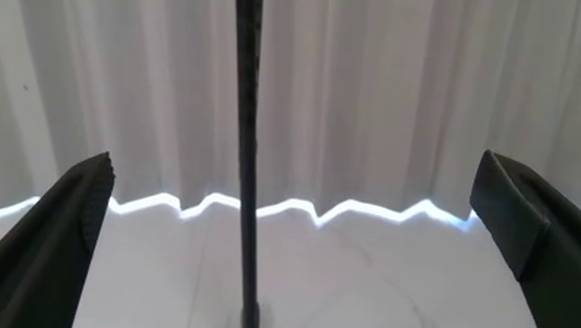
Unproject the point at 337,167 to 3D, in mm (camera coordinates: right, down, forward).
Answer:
(122, 12, 1308)

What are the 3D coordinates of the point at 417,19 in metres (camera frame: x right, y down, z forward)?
(0.291, -0.332, 1.144)

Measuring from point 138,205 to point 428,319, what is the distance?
815 millimetres

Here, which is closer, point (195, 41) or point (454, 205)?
point (195, 41)

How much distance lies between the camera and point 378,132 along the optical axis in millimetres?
1285

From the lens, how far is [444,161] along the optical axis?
52.67 inches

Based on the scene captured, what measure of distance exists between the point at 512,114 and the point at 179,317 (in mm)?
967

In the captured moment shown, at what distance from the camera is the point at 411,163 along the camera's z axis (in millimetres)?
1311

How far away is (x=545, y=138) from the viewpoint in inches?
51.13

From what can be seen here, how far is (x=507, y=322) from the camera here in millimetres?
1084

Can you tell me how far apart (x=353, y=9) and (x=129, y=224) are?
802 mm

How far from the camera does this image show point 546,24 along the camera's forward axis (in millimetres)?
1177

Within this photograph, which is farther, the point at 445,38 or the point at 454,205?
the point at 454,205

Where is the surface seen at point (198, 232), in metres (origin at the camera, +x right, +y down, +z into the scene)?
(-0.254, 0.187, 1.285)

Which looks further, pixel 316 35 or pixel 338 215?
pixel 338 215

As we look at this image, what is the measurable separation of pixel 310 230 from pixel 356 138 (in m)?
0.277

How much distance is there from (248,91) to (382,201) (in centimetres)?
84.9

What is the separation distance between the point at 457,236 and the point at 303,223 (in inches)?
16.49

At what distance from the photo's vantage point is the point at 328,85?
1199 mm

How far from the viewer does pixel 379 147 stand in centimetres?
130.2

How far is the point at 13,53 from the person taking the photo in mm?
1102
